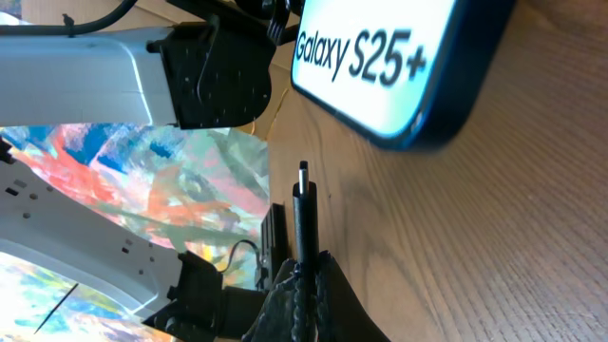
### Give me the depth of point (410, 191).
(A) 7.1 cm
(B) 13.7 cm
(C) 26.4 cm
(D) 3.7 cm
(C) 26.4 cm

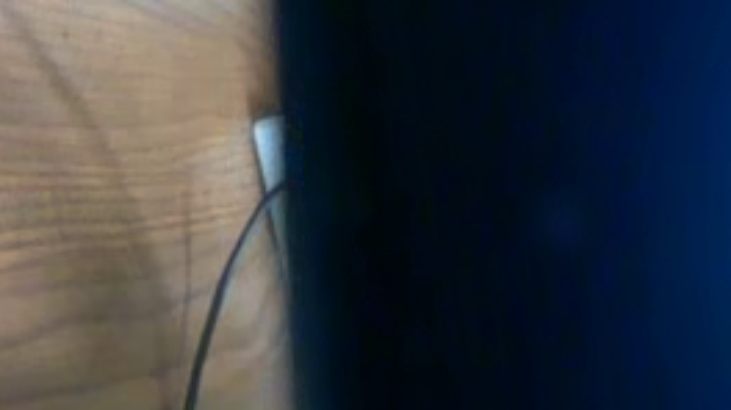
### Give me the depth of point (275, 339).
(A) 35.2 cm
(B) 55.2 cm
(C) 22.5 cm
(B) 55.2 cm

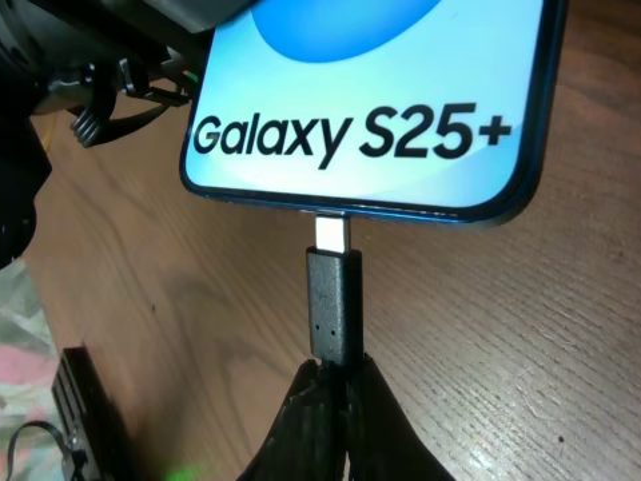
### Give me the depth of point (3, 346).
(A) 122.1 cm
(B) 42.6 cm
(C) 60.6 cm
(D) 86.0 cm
(D) 86.0 cm

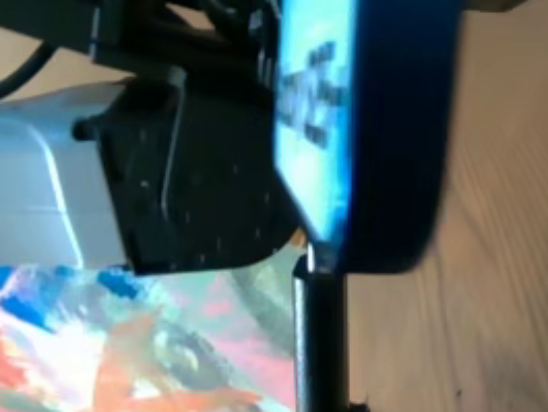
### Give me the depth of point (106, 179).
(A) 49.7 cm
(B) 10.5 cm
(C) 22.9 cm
(C) 22.9 cm

